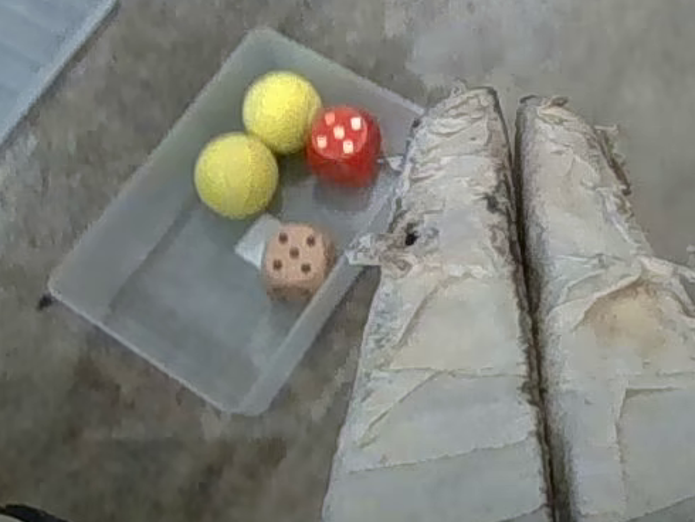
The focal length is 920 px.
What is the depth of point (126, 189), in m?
0.768
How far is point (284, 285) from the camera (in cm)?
68.4
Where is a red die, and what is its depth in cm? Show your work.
Position in the image: (346, 135)
Edges: (343, 107), (343, 185)
Apparent size = 185 - 107 = 78 px
Real size ≈ 6.2 cm
Distance = focal length * real size / apparent size = 920 * 6.2 / 78 = 73.1 cm
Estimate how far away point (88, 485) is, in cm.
67.6
